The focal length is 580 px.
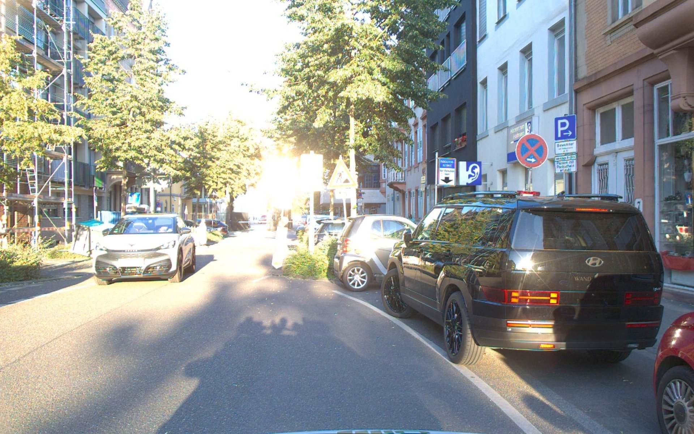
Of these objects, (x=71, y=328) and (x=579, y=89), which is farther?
(x=579, y=89)

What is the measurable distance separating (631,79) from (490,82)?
9.48m

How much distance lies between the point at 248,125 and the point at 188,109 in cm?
4231

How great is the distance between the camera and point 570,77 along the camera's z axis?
48.1 ft

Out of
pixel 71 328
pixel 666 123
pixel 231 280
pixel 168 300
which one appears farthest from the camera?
pixel 231 280

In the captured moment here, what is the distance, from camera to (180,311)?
9.13 metres

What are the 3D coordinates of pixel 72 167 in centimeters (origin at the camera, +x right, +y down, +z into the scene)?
(-1637, -258, 3409)

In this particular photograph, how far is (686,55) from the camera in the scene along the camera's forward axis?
349 inches

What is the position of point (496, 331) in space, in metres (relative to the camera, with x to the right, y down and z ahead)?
(1.33, 1.04, 5.39)

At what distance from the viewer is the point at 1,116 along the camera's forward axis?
15.0m

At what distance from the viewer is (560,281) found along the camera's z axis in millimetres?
5208

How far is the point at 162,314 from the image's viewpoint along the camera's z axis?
9.06 meters

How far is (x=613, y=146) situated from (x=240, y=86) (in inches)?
415

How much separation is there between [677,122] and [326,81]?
9620 mm

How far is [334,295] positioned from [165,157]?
50.1 feet

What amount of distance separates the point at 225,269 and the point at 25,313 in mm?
8331

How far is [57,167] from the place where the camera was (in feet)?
98.0

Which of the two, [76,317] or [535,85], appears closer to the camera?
[76,317]

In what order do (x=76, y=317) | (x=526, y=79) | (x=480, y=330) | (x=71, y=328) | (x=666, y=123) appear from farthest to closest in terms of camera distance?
(x=526, y=79)
(x=666, y=123)
(x=76, y=317)
(x=71, y=328)
(x=480, y=330)

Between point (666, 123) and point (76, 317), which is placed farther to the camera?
point (666, 123)

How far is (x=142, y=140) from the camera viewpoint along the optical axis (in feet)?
77.7

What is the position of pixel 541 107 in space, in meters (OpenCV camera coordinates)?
(5.36, -2.86, 16.58)

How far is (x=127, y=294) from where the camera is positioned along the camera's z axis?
449 inches
